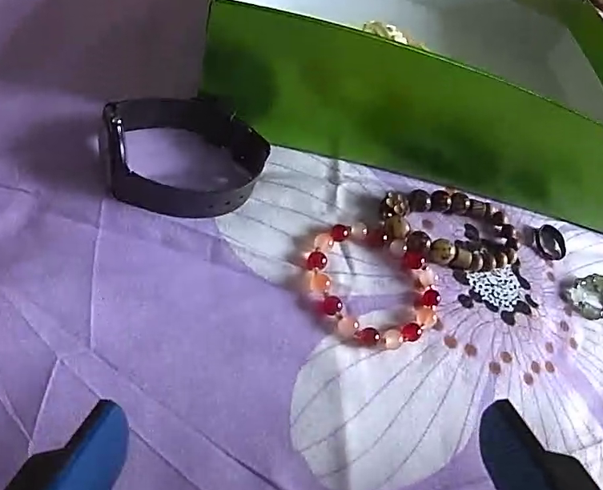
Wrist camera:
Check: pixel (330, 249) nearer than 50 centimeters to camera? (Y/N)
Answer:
Y
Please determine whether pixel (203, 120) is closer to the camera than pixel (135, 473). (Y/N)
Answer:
N
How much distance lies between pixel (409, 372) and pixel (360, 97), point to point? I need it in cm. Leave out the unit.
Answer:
11.7
